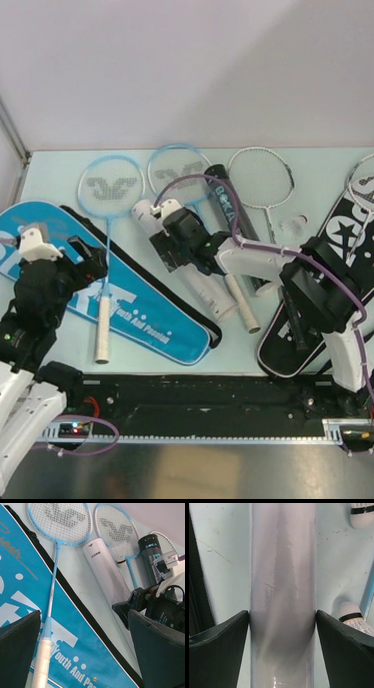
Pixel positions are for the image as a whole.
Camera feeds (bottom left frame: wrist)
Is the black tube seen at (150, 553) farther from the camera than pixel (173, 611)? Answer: yes
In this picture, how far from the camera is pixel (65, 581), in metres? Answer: Looks like 0.382 metres.
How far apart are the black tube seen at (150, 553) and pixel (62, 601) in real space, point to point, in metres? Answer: The distance is about 0.341 metres.
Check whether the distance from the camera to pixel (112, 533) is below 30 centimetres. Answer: no
